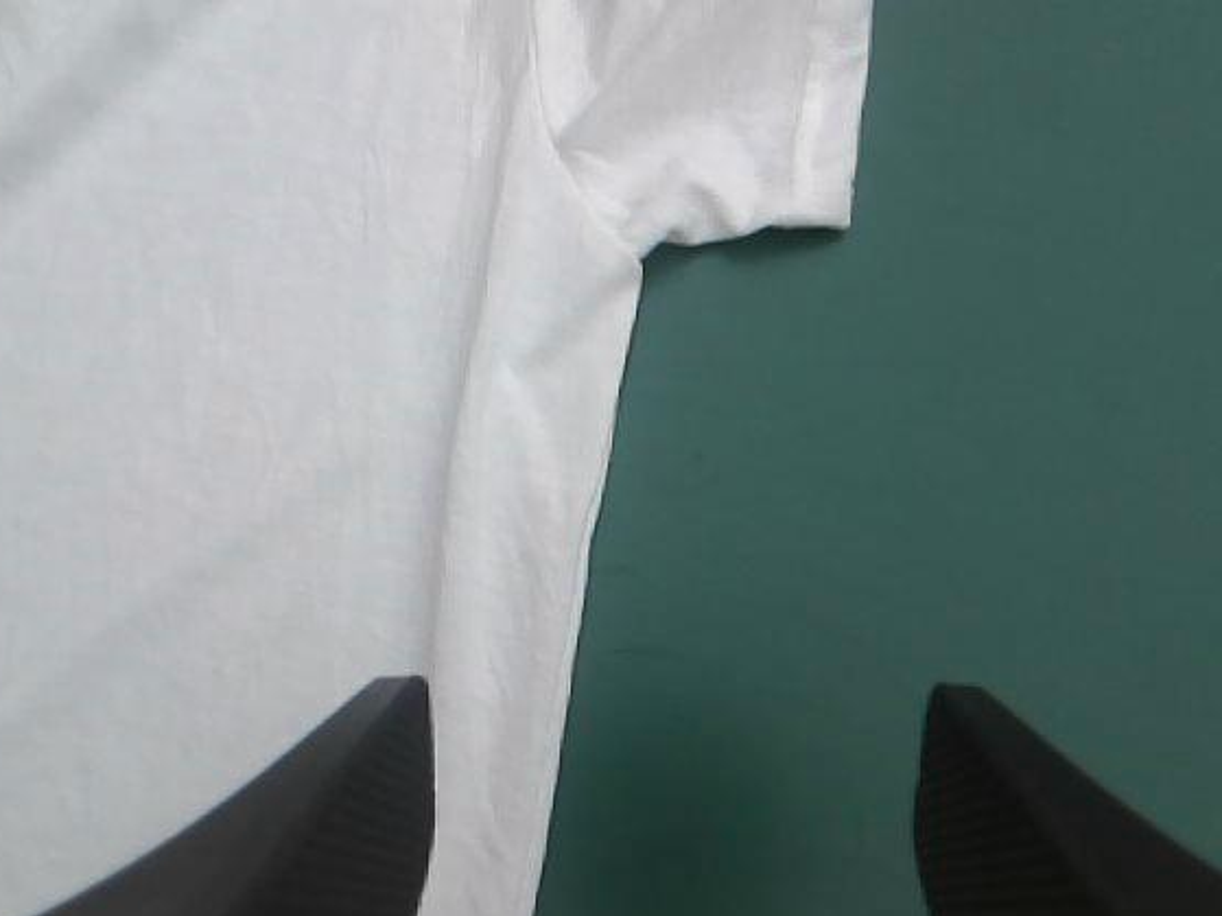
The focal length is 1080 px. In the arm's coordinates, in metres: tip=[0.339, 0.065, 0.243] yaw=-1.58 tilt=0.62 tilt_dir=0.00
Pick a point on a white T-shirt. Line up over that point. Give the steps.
White T-shirt: pixel (304, 274)
Spot straight below the gripper: (669, 760)
Gap right in the image ≈ -0.103 m
Gap up in the image ≈ 0.130 m
Image right, in the arm's axes = (cos(yaw), sin(yaw)) = (cos(-1.58), sin(-1.58)) = (-0.009, -1.000)
Image up, in the arm's axes = (-sin(yaw), cos(yaw)) = (1.000, -0.009)
Move = gap right × image right + gap up × image up = -0.103 × (-0.009, -1.000) + 0.130 × (1.000, -0.009) = (0.131, 0.102) m
New position = tip + move = (0.339, 0.065) + (0.131, 0.102) = (0.470, 0.167) m
Distance to move = √(0.131² + 0.102²) = 0.166 m
Lined up before moving (within 0.02 m)? 0.166 ≥ 0.02, so no
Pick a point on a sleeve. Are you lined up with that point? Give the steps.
Sleeve: pixel (702, 119)
Spot straight below the gripper: (669, 760)
Gap right in the image ≈ 0.007 m
Gap up in the image ≈ 0.184 m
Image right, in the arm's axes = (cos(yaw), sin(yaw)) = (cos(-1.58), sin(-1.58)) = (-0.009, -1.000)
Image up, in the arm's axes = (-sin(yaw), cos(yaw)) = (1.000, -0.009)
Move = gap right × image right + gap up × image up = 0.007 × (-0.009, -1.000) + 0.184 × (1.000, -0.009) = (0.184, -0.009) m
New position = tip + move = (0.339, 0.065) + (0.184, -0.009) = (0.523, 0.056) m
Distance to move = √(0.184² + (-0.009)²) = 0.184 m
Lined up (within 0.02 m)? 0.184 ≥ 0.02, so no
